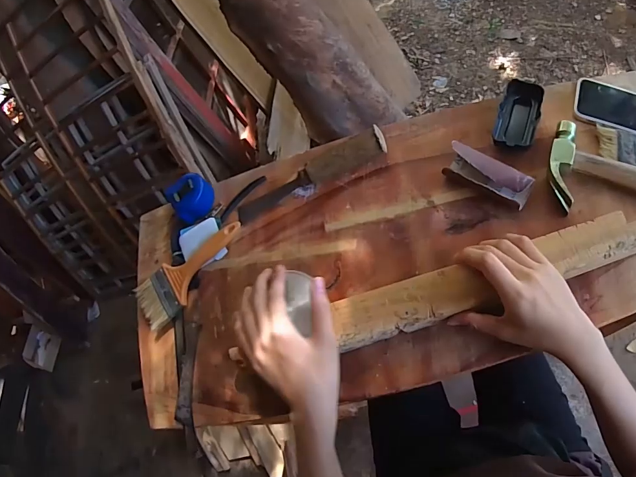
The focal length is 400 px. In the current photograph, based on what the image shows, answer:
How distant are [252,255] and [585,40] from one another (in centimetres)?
190.9

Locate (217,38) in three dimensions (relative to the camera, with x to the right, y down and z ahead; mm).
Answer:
(-378, -649, 1188)

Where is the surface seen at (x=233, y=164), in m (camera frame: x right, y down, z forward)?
(-0.373, -0.309, 1.667)

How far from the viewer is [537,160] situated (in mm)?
410

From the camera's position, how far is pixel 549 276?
31.1 cm

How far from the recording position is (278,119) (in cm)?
140.7

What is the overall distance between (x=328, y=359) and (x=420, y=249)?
15.9 cm

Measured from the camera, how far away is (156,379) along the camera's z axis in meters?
0.483

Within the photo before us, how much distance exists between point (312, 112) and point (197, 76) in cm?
50.6

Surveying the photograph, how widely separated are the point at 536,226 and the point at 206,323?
412 millimetres

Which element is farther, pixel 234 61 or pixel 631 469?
pixel 234 61

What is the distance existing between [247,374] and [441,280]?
24.5cm

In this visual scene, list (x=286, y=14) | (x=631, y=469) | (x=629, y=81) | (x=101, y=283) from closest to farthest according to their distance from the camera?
1. (x=631, y=469)
2. (x=629, y=81)
3. (x=286, y=14)
4. (x=101, y=283)

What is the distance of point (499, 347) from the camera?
354mm

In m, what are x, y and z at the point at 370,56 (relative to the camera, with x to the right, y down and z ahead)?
(0.158, -0.655, 1.316)

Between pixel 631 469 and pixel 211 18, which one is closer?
pixel 631 469

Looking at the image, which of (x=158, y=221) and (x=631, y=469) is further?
(x=158, y=221)

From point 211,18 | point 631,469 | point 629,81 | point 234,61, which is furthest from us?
point 234,61

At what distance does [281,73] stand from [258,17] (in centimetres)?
25.3

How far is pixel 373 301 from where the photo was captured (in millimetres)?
386

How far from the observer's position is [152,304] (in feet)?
1.665

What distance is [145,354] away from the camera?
19.84 inches

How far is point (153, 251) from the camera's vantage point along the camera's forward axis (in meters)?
0.557
